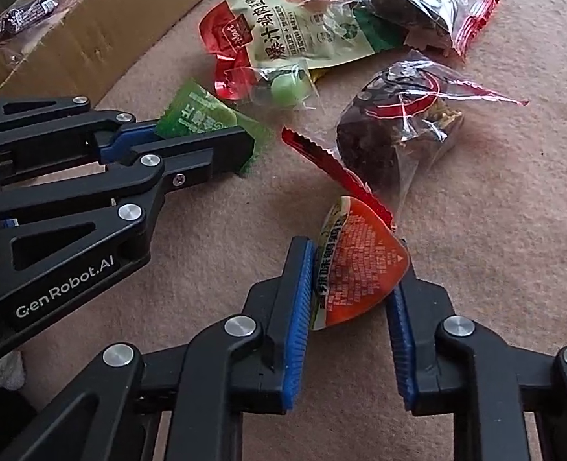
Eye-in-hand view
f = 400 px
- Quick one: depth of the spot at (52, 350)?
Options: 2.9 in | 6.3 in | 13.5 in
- 6.3 in
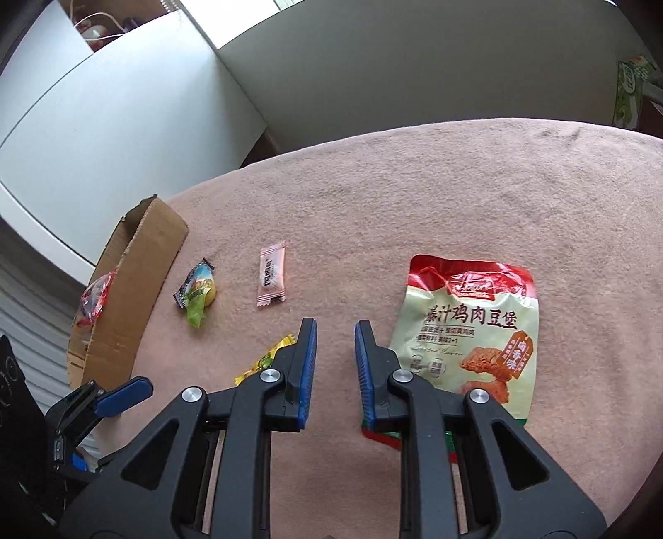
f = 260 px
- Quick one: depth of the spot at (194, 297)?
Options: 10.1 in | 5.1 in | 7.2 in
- 7.2 in
